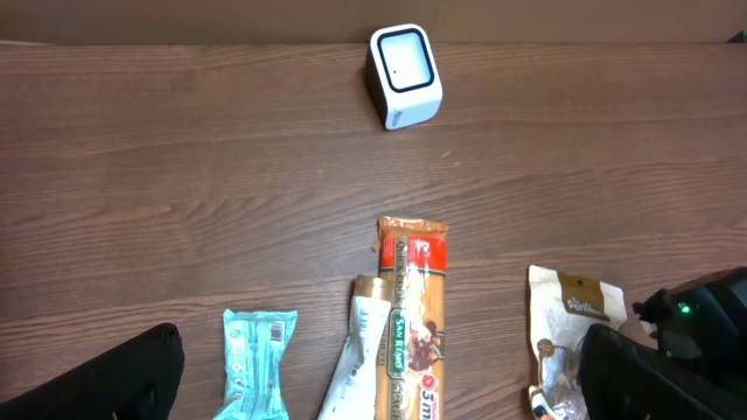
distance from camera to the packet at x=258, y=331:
434 mm
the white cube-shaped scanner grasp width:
100 mm
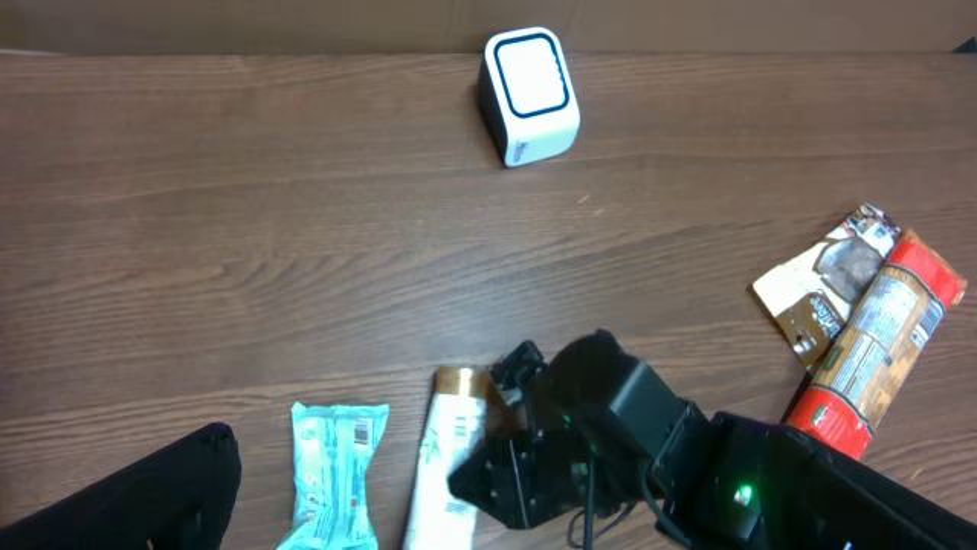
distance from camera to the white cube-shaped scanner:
529 mm
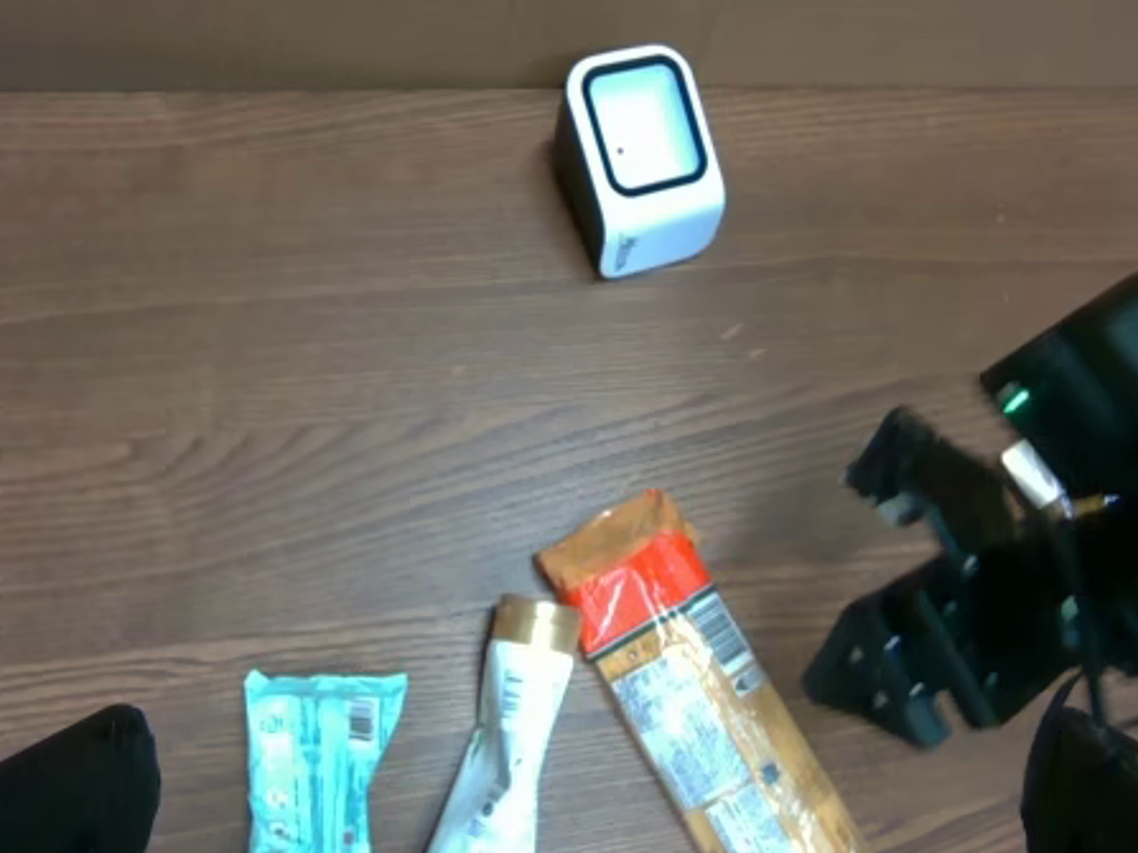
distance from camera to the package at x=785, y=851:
455 mm
